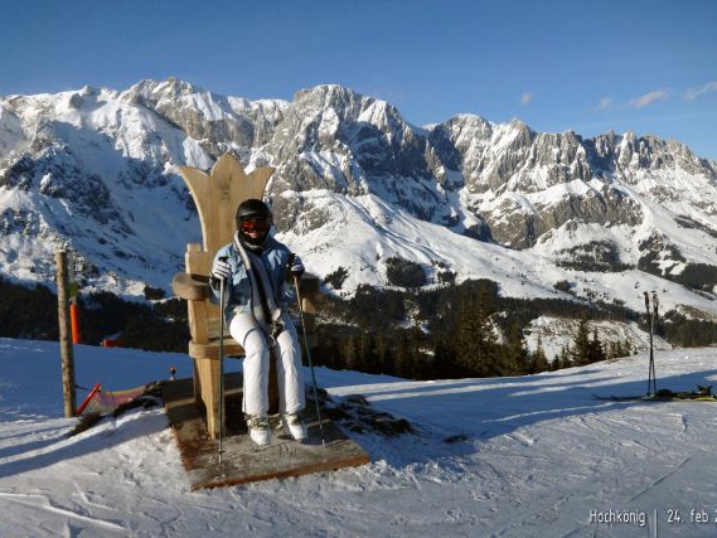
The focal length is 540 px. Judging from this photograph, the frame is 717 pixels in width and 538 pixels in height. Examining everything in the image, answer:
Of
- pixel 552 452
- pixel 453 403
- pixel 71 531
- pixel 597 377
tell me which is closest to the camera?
pixel 71 531

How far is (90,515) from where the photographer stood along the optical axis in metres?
4.05

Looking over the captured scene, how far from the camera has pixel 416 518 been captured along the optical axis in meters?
4.19

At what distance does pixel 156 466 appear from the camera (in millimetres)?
5025

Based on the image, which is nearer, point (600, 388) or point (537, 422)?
point (537, 422)

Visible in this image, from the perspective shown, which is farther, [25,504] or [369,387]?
[369,387]

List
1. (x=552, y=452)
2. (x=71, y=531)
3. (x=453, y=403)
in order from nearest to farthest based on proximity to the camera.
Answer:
(x=71, y=531), (x=552, y=452), (x=453, y=403)

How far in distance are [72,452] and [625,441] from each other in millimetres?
6042

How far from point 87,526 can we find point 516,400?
7.46m

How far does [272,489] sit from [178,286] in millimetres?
2276

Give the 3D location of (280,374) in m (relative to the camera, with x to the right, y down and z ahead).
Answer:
(-0.80, 1.08, 5.54)

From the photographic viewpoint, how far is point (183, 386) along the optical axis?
777 cm

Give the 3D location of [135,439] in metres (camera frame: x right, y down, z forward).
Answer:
(-2.33, 1.78, 5.69)

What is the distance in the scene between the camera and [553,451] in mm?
5868

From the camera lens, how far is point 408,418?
7.05 m

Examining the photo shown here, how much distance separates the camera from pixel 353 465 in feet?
16.6

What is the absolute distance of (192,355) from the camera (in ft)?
18.9

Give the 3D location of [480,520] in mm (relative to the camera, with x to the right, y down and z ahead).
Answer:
(934, 1929, 4159)

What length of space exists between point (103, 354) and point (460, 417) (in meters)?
16.2

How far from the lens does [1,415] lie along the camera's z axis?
8.63 metres

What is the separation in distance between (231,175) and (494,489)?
463 centimetres

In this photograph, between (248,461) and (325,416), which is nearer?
(248,461)

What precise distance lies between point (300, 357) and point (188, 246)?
218 cm
